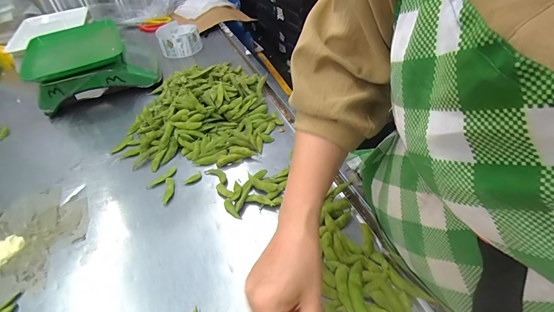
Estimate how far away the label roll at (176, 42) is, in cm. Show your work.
Edge pixels: (159, 46), (198, 32)
Physical size ≈ 12.9 cm
Apparent size = √((198 - 159)² + (46 - 32)²) = 41 px
Focal length ≈ 300 px
Distance = focal length · physical size / apparent size = 300 · 12.9 / 41 = 94.4 cm
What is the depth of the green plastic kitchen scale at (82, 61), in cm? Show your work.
Edge pixels: (23, 80), (139, 45)
Physical size ≈ 32.4 cm
Apparent size = √((139 - 23)² + (80 - 45)²) = 121 px
Distance = focal length · physical size / apparent size = 300 · 32.4 / 121 = 80.3 cm
